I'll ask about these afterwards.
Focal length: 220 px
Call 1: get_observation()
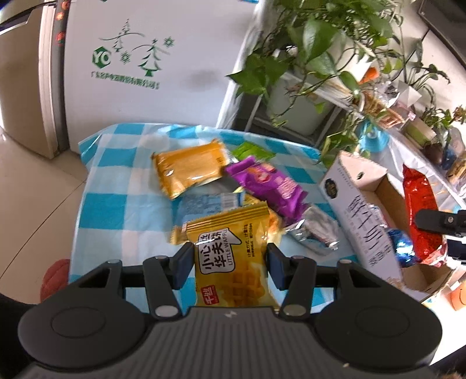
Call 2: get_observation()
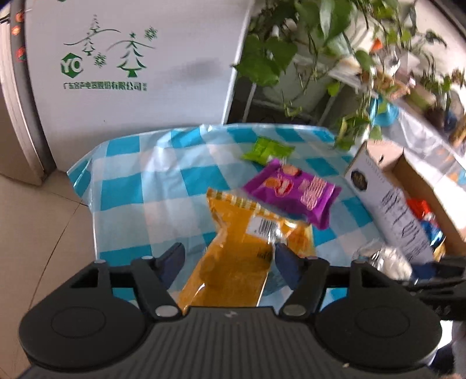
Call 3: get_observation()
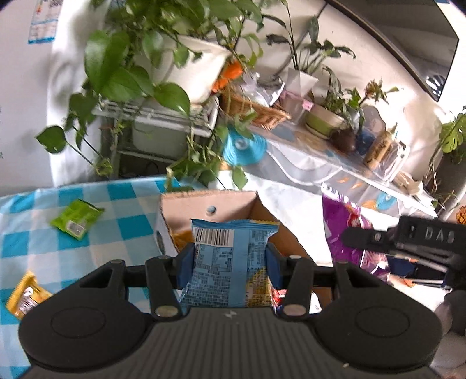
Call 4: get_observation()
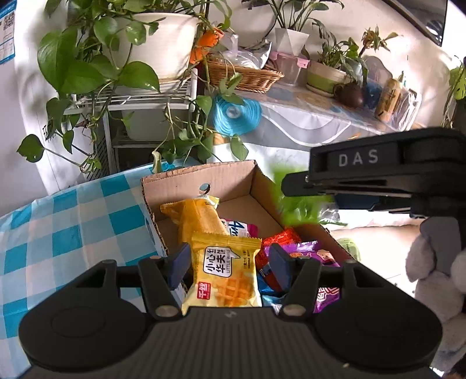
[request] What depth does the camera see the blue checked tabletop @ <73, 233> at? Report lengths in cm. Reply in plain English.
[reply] It's roughly 28.0 centimetres from the lens.
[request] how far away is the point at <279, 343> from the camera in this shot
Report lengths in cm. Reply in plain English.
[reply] It's roughly 4.5 centimetres from the lens.
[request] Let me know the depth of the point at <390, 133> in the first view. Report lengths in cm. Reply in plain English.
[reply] Depth: 49.4 centimetres.
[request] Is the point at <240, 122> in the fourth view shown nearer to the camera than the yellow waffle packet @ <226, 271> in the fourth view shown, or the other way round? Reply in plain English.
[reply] The yellow waffle packet @ <226, 271> in the fourth view shown is closer to the camera.
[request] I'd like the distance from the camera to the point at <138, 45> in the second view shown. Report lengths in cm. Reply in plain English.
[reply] Close to 28.5 centimetres.
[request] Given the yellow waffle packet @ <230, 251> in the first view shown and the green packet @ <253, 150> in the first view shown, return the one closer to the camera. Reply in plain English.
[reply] The yellow waffle packet is closest.
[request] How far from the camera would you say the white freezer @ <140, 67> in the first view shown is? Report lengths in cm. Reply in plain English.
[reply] Roughly 39.8 centimetres.
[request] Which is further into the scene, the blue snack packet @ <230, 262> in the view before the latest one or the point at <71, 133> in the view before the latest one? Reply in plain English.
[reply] The point at <71, 133> in the view before the latest one lies farther out.
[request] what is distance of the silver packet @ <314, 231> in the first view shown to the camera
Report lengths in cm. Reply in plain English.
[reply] I'd say 26.7 centimetres.
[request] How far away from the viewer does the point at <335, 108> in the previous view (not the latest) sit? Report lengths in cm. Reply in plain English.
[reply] The point at <335, 108> in the previous view (not the latest) sits about 68.3 centimetres away.
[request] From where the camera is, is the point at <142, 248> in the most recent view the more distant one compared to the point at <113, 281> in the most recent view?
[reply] Yes.
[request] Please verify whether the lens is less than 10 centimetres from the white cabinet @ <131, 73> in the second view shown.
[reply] No.
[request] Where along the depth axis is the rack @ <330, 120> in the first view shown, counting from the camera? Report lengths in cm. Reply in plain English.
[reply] It's about 62.6 centimetres away.
